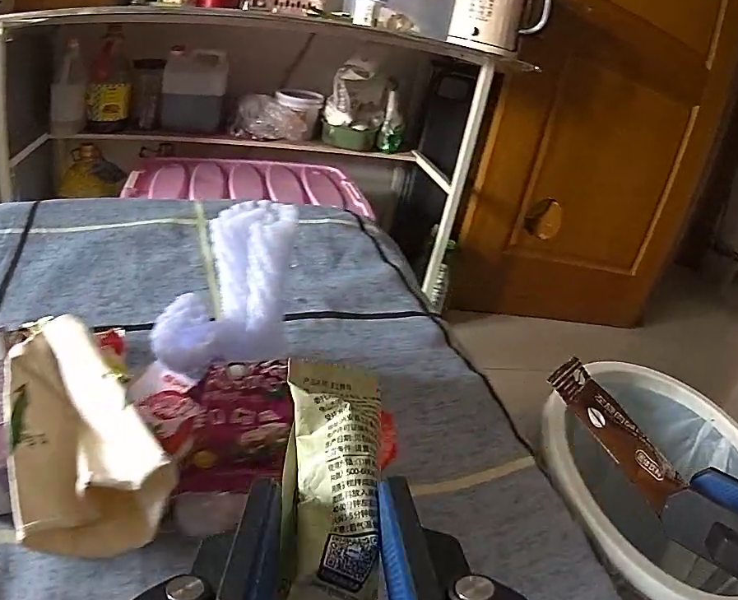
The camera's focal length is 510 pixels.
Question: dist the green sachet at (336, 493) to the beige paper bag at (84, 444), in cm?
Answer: 10 cm

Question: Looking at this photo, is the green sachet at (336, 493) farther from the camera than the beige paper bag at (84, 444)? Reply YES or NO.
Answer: NO

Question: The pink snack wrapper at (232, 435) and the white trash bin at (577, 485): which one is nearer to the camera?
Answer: the pink snack wrapper

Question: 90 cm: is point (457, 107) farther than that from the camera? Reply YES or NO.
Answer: YES

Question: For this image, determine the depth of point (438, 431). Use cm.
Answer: 28 cm

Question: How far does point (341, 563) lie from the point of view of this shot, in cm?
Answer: 11 cm

